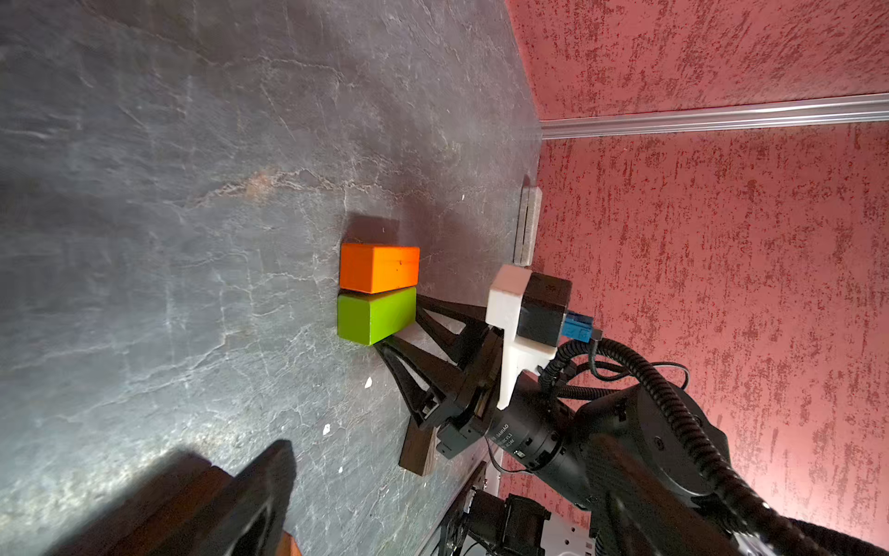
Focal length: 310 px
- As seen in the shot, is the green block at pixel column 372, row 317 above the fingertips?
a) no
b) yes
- b) yes
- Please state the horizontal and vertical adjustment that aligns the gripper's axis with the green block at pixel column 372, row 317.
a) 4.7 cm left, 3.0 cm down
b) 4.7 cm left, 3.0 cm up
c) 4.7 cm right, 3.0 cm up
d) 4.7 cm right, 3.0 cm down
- a) 4.7 cm left, 3.0 cm down
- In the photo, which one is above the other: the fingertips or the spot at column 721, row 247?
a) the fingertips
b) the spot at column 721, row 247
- b) the spot at column 721, row 247
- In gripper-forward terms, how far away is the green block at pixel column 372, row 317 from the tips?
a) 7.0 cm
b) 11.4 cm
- b) 11.4 cm
